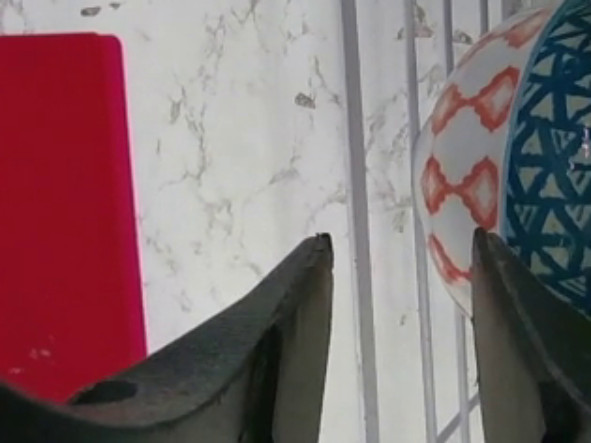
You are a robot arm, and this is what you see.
(1) Please identify which of point (x=47, y=271) and point (x=469, y=237) is nearest the camera.
Solution: Should be point (x=469, y=237).
(2) From the camera, how far is point (x=45, y=85)? [mm]
Solution: About 407 mm.
(3) Checking: how far is point (x=160, y=312) from point (x=45, y=85)? [mm]
Solution: 134 mm or so.
(4) In this picture, how far from the camera is point (x=94, y=79)? [mm]
Solution: The camera is 391 mm from point (x=94, y=79).
(5) Let me know the depth of point (x=160, y=312). [mm]
Solution: Depth: 409 mm.
(6) From where the camera stands, is point (x=286, y=53) or point (x=464, y=250) closer?
Solution: It's point (x=464, y=250).
